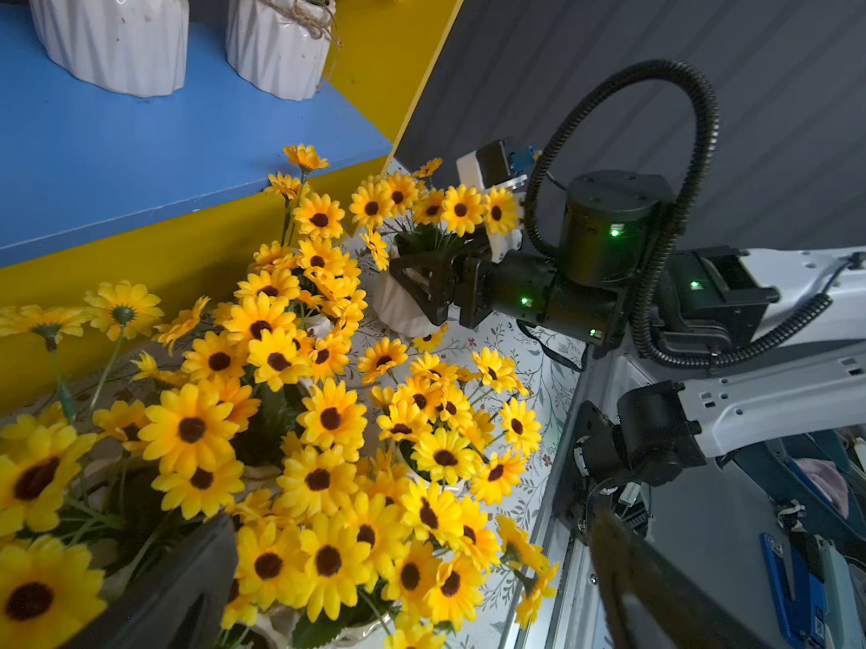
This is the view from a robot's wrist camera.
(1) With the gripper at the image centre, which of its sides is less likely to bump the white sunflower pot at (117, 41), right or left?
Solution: right
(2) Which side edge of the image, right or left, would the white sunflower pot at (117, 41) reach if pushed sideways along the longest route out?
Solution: right
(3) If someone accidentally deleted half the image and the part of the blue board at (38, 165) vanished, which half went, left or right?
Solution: left
